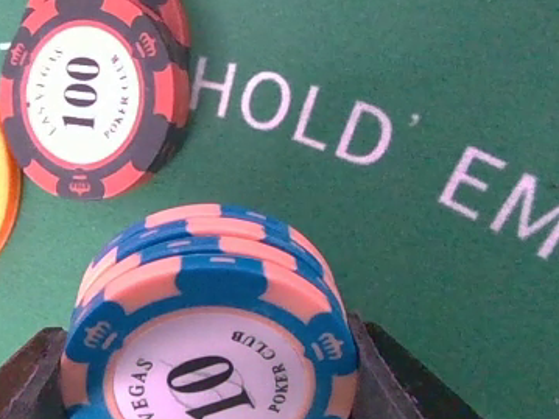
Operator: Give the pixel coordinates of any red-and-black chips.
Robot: [91, 92]
